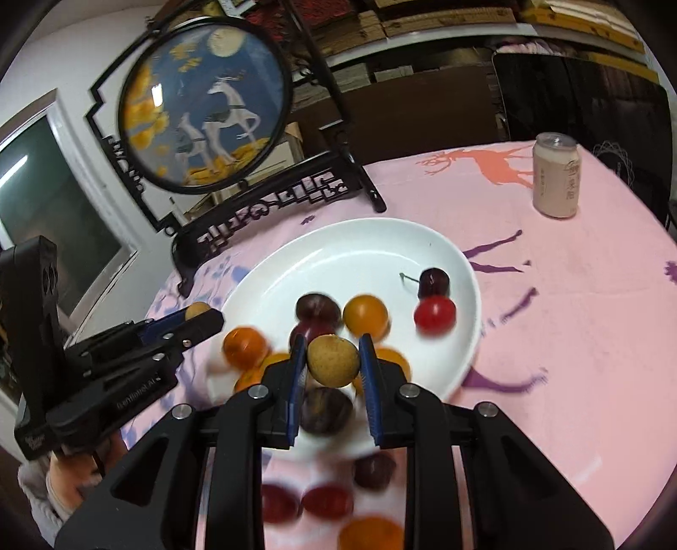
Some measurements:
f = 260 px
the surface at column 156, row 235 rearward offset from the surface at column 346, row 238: 802 mm
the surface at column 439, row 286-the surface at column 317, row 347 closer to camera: The surface at column 317, row 347
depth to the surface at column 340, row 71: 824 mm
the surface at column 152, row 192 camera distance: 1054 mm
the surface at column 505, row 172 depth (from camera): 314 mm
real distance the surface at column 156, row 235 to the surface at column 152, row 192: 230 mm
